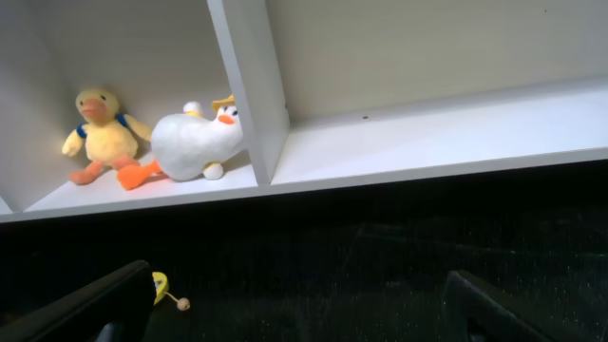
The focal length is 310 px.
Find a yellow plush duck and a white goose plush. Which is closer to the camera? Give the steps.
Yellow plush duck: pixel (110, 145), depth ≈ 42.3 cm
White goose plush: pixel (195, 142), depth ≈ 33.6 cm
Compare the depths: 33.6 < 42.3
Closer: white goose plush
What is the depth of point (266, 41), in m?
0.392
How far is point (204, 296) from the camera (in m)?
0.323
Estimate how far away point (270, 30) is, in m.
0.421
